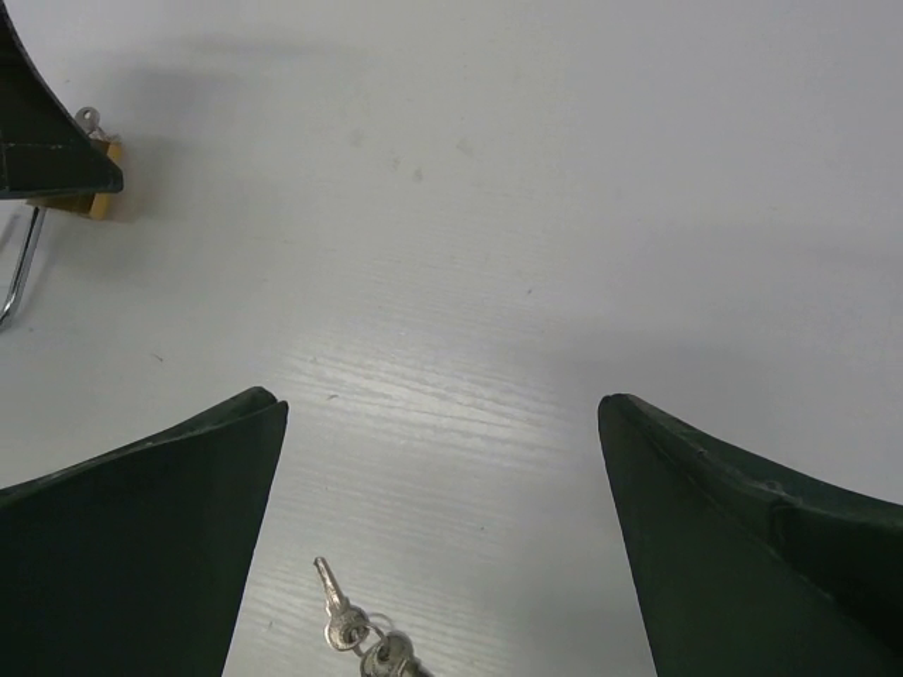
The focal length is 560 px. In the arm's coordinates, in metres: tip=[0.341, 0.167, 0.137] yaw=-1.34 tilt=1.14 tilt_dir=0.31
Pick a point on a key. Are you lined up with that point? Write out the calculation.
Key: pixel (349, 624)
Spot straight below the gripper: (484, 440)
Gap right in the picture ≈ -0.064 m
Gap up in the picture ≈ -0.085 m
Picture right, in the arm's axes = (cos(yaw), sin(yaw)) = (cos(-1.34), sin(-1.34)) = (0.229, -0.973)
Picture up, in the arm's axes = (-sin(yaw), cos(yaw)) = (0.973, 0.229)
Move = gap right · picture right + gap up · picture up = -0.064 · (0.229, -0.973) + (-0.085) · (0.973, 0.229) = (-0.097, 0.043) m
Goal = tip + move = (0.341, 0.167) + (-0.097, 0.043) = (0.244, 0.210) m
Length of the move = √((-0.097)² + 0.043²) = 0.106 m
Lined up (within 0.02 m)? 0.106 ≥ 0.02, so no
